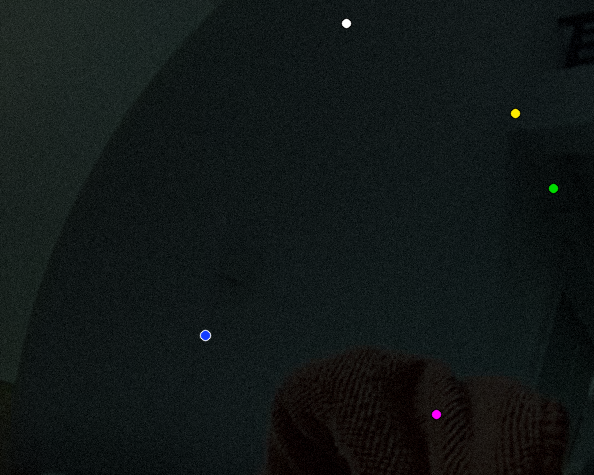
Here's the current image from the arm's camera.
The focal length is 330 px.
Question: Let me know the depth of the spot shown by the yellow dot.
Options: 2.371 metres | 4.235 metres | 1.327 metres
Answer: 1.327 metres

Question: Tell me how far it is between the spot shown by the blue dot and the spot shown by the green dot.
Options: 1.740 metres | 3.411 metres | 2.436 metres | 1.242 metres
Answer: 1.740 metres

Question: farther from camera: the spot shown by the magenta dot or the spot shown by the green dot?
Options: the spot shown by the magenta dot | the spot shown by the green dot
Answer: the spot shown by the green dot

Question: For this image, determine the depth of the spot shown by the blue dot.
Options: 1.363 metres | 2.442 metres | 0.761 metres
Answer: 0.761 metres

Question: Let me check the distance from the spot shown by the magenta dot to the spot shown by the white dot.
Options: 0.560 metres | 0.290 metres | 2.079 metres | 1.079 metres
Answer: 1.079 metres

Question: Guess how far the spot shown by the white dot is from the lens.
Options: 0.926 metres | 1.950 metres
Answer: 0.926 metres

